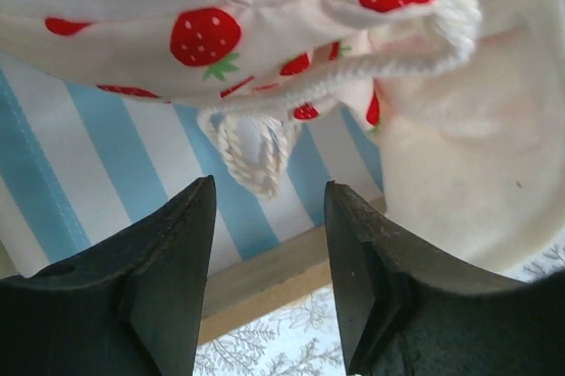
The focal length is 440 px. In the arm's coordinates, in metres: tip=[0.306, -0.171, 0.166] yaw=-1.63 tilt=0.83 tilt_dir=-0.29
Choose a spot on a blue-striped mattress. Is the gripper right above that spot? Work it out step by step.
Blue-striped mattress: pixel (78, 158)
Where the gripper would land: (240, 168)
Offset right in the picture ≈ -0.073 m
Offset up in the picture ≈ 0.007 m
Picture right, in the arm's axes = (cos(yaw), sin(yaw)) = (cos(-1.63), sin(-1.63)) = (-0.059, -0.998)
Picture up, in the arm's axes = (-sin(yaw), cos(yaw)) = (0.998, -0.059)
Move = offset right × picture right + offset up × picture up = -0.073 × (-0.059, -0.998) + 0.007 × (0.998, -0.059) = (0.011, 0.072) m
Target = tip + move = (0.306, -0.171) + (0.011, 0.072) = (0.317, -0.099) m
Length of the move = √(0.011² + 0.072²) = 0.073 m
Lined up (within 0.02 m)? 0.073 ≥ 0.02, so no
